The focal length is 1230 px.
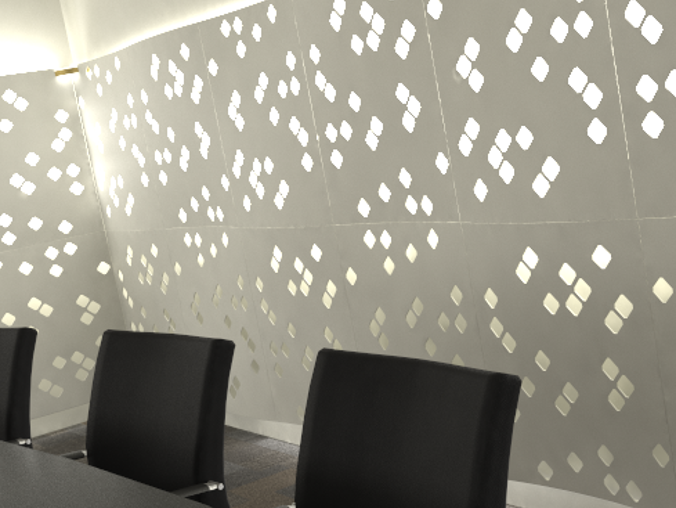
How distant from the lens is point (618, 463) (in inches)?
105

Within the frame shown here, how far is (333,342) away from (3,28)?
216 centimetres

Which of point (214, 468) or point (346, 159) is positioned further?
point (346, 159)

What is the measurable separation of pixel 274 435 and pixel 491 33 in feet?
6.50

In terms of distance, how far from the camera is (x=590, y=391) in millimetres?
2670

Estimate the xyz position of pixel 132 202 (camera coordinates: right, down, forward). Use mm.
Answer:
(-801, -198, 4865)

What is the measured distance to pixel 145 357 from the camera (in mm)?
2162

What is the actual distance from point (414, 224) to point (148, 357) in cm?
115

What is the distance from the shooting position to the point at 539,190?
277 centimetres

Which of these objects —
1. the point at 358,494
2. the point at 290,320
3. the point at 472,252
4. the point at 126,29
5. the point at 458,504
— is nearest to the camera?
the point at 458,504

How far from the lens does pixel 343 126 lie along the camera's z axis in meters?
3.43

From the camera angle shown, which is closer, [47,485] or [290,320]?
[47,485]

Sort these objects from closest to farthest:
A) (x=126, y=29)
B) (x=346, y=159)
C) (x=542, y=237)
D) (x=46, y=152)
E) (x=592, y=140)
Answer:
(x=592, y=140) < (x=542, y=237) < (x=346, y=159) < (x=126, y=29) < (x=46, y=152)

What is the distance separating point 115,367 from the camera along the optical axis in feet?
7.29

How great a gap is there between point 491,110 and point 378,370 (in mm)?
1261

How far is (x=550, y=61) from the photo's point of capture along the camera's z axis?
2548 millimetres

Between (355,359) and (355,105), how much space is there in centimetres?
178

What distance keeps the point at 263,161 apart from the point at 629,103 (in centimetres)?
154

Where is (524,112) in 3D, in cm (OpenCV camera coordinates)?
(40, -31, 264)

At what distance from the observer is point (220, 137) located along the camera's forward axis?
155 inches

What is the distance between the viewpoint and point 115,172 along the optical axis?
15.5ft

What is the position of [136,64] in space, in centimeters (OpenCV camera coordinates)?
(-70, -66, 434)

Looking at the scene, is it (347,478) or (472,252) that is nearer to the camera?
(347,478)
